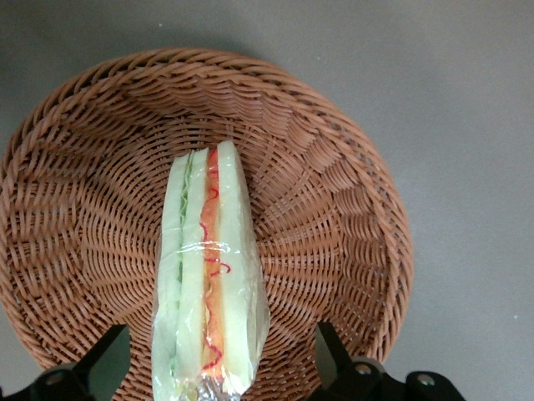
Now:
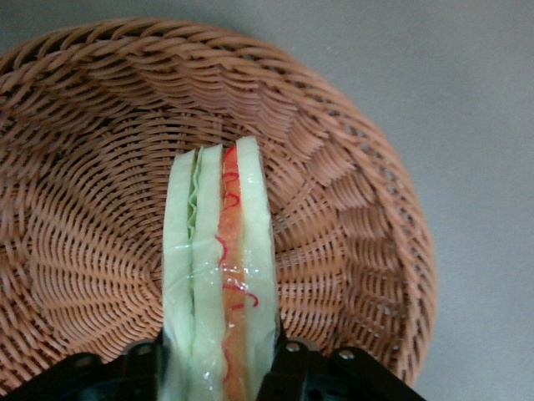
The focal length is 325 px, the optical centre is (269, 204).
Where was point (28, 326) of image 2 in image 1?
[81, 300]
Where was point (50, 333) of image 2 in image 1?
[98, 307]
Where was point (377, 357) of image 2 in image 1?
[369, 313]
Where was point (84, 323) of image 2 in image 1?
[126, 297]
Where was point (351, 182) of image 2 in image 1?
[340, 168]
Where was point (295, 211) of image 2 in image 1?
[297, 195]
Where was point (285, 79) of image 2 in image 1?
[281, 89]
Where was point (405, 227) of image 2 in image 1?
[383, 202]
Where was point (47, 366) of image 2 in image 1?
[98, 332]
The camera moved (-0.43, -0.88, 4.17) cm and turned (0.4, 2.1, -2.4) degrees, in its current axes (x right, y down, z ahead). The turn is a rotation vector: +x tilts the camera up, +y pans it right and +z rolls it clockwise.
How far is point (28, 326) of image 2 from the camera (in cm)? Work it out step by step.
In image 1: (81, 300)
Lens distortion: small
With the camera's turn undone = (81, 300) rotated by (-0.4, -2.1, 2.4) degrees = (60, 296)
Disparity in x = 60 − 28 = 32 px
Pixels from centre = 60 − 269 = -209 px
Depth = (focal length × move right − pixels from centre × move ahead) / disparity = (325 × (-0.43) − (-209) × 4.17) / 32 = (-139.75 − (-871.53)) / 32 = 731.78 / 32 = 22.9 cm
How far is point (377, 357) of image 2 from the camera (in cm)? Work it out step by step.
In image 1: (369, 313)
Lens distortion: small
With the camera's turn undone = (369, 313) rotated by (-0.4, -2.1, 2.4) degrees = (352, 318)
Disparity in y = 318 − 357 = -39 px
Pixels from centre = 318 − 204 = 114 px
Depth = (focal length × move down − pixels from centre × move ahead) / disparity = (325 × (-0.88) − 114 × 4.17) / (-39) = (-286 − 475.38) / (-39) = -761.38 / (-39) = 19.5 cm
